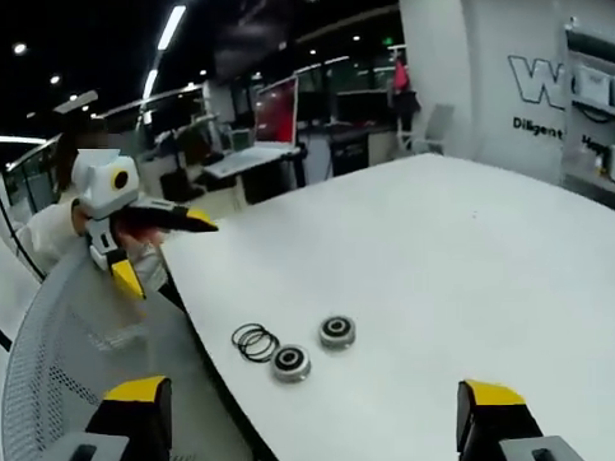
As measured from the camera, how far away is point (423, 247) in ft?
1.444

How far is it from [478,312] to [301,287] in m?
0.253

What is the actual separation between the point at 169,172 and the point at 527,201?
3913 mm

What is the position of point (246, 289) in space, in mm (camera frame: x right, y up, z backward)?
(-94, -90, -397)

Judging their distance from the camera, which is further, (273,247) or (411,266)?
(273,247)

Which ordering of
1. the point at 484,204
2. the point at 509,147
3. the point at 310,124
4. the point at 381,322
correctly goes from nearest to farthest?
the point at 381,322, the point at 484,204, the point at 509,147, the point at 310,124

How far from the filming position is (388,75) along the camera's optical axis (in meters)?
2.700

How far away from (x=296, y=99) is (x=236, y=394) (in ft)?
2.493

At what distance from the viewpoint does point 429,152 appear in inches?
88.68

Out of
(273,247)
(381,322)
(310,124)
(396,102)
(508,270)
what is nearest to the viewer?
(381,322)

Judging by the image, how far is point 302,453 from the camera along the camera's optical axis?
170 mm

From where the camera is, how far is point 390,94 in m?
2.292

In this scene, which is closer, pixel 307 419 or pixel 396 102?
pixel 307 419

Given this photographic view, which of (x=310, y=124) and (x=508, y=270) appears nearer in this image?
(x=508, y=270)

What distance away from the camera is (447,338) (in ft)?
0.861

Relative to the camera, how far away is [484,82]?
1709mm

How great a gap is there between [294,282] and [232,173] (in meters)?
0.433

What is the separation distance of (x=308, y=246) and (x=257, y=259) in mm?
95

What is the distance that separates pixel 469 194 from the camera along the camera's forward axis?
0.659 meters

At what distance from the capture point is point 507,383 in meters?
0.185

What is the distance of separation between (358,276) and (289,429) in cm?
24.4

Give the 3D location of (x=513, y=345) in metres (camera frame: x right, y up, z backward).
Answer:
(0.241, -0.130, -0.224)

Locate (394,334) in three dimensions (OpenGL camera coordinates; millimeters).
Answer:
(100, -120, -284)
